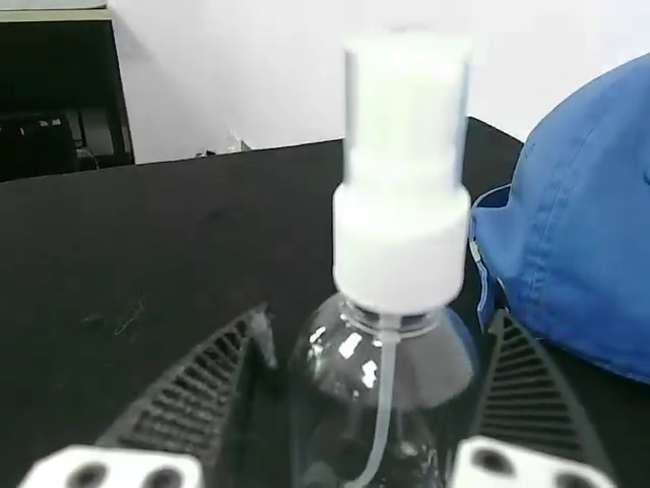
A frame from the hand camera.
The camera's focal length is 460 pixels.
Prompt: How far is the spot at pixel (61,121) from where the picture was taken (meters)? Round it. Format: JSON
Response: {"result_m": 1.7}

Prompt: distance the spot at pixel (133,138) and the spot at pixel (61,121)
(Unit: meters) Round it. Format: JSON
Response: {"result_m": 0.3}

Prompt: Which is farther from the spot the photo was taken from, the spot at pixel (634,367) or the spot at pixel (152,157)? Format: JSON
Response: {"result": "spot at pixel (152,157)"}

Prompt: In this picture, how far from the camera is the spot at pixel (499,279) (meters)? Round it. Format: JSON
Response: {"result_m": 0.2}

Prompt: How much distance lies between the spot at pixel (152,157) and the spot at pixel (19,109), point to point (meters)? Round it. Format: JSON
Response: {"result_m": 0.5}

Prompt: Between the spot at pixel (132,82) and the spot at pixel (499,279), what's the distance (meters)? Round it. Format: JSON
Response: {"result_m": 1.8}

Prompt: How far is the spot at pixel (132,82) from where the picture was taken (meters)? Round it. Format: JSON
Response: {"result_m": 1.7}

